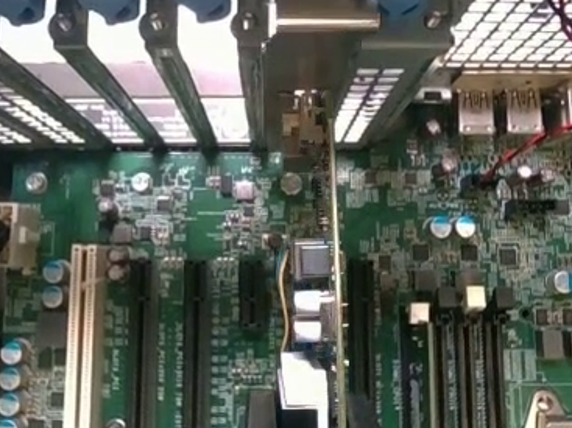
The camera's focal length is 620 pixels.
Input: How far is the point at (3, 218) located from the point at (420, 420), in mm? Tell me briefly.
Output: Taking depth into account, the point at (3, 218) and the point at (420, 420) are 166 mm apart.
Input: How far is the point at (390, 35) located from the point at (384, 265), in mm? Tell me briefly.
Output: Taking depth into account, the point at (390, 35) and the point at (384, 265) are 120 mm apart.
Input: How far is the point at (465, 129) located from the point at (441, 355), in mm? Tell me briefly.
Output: Taking depth into account, the point at (465, 129) and the point at (441, 355) are 84 mm apart.
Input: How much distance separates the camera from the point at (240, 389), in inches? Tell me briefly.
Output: The camera sees the point at (240, 389) at a depth of 9.1 in.
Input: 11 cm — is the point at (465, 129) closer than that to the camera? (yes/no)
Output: no
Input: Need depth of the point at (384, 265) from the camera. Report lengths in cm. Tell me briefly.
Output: Relative to the camera, the point at (384, 265) sits at a depth of 23.7 cm.
